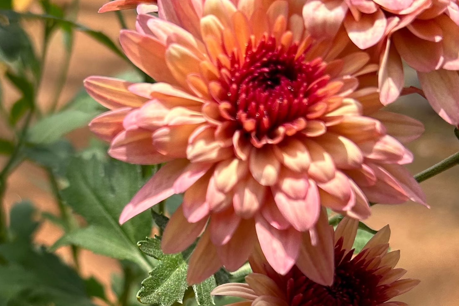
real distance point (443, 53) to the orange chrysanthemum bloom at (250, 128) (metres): 0.06
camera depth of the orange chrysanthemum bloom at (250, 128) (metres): 0.39
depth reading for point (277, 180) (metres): 0.38
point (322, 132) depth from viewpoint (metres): 0.39
